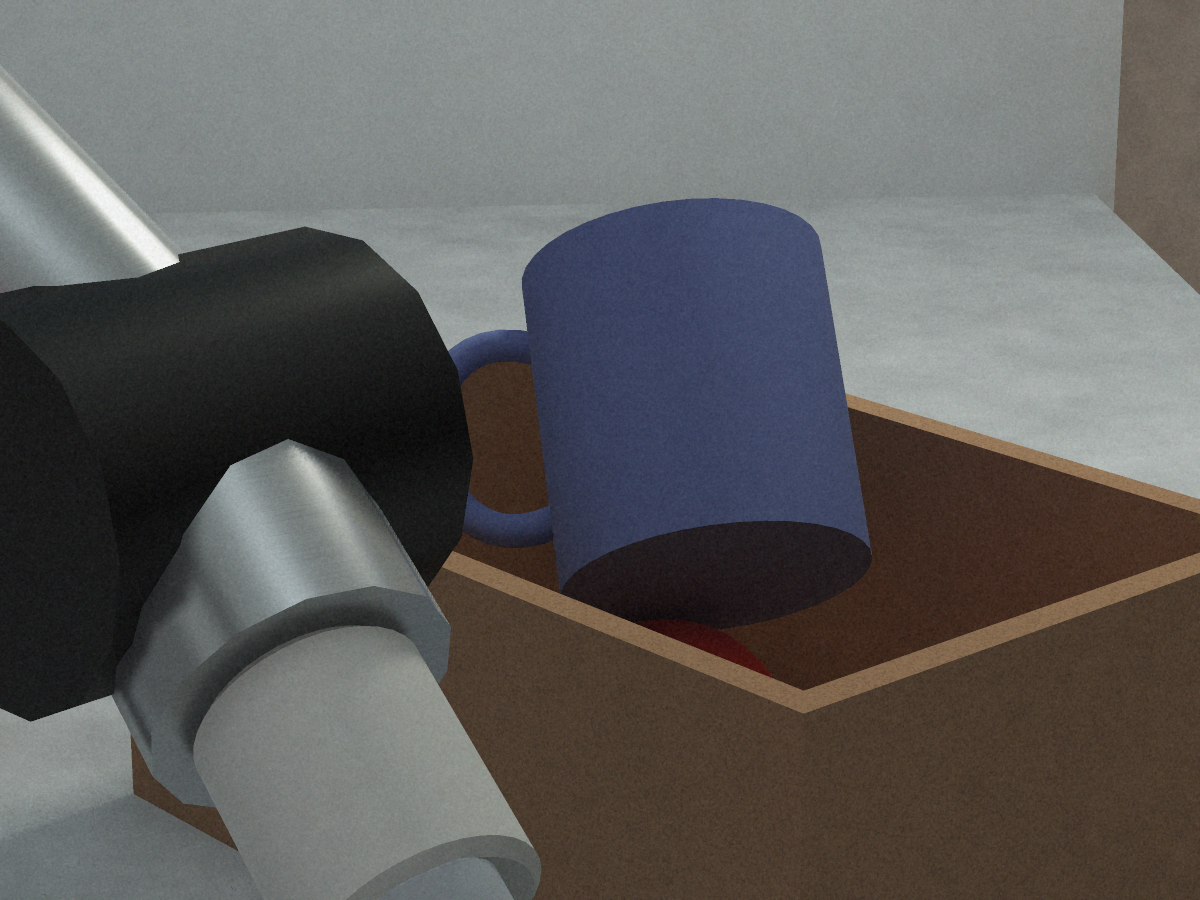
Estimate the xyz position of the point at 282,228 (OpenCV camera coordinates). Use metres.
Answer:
(-0.174, -0.121, 1.743)

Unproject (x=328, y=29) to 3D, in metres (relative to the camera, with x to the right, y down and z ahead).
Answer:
(-0.150, -0.232, 1.755)

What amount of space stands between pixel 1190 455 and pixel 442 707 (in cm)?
76.4

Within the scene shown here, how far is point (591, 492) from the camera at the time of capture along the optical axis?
89.9 centimetres

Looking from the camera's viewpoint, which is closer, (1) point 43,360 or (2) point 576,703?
(1) point 43,360

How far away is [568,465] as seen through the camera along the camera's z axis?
0.91m

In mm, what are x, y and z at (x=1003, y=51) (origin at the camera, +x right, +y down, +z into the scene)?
(227, -225, 1792)

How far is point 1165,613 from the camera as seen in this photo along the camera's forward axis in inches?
33.51

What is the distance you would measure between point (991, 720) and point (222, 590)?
0.822ft

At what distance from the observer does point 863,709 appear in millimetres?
777

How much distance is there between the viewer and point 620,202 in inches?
70.82

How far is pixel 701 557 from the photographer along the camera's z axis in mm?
902

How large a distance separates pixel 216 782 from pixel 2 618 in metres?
0.07

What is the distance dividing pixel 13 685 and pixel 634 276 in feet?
0.95

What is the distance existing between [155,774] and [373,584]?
0.202 ft

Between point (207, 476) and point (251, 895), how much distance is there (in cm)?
31.9

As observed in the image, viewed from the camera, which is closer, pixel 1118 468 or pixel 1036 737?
pixel 1036 737

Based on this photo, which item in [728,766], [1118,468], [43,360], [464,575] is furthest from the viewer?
[1118,468]

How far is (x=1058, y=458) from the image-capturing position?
3.130 feet

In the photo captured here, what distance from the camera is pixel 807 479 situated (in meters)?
0.89

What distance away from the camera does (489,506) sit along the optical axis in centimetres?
107.4

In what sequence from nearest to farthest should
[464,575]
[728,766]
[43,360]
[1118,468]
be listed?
[43,360] < [728,766] < [464,575] < [1118,468]
